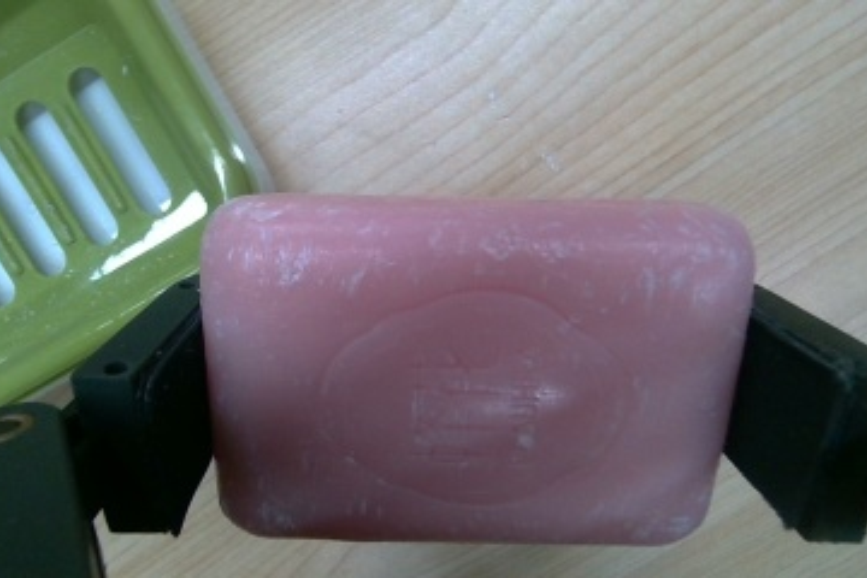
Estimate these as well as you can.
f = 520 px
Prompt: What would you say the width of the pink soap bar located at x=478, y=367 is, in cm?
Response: 5.0 centimetres

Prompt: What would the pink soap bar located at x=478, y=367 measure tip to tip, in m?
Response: 0.076 metres

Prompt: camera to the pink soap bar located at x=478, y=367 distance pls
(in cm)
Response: 7.2 centimetres

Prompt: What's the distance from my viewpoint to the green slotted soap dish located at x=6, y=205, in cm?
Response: 14.4 centimetres

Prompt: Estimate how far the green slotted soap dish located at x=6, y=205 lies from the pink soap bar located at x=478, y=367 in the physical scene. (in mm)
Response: 145 millimetres

